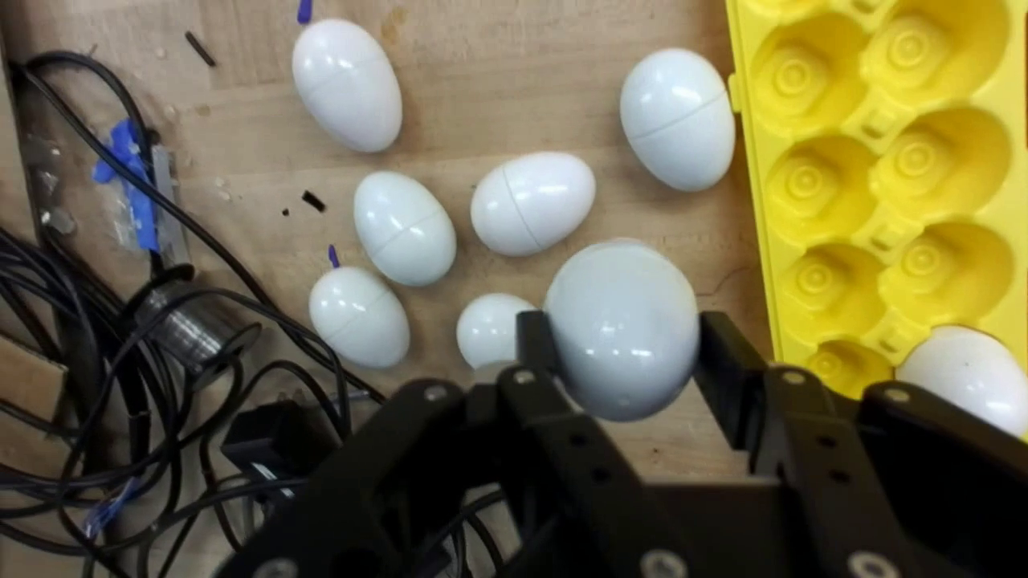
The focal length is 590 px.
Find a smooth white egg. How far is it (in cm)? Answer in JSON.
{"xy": [401, 219], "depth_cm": 28.5}
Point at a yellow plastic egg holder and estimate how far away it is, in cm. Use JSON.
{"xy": [876, 83], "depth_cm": 23.7}
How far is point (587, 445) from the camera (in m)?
0.096
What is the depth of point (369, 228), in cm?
28.8
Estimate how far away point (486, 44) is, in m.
0.289
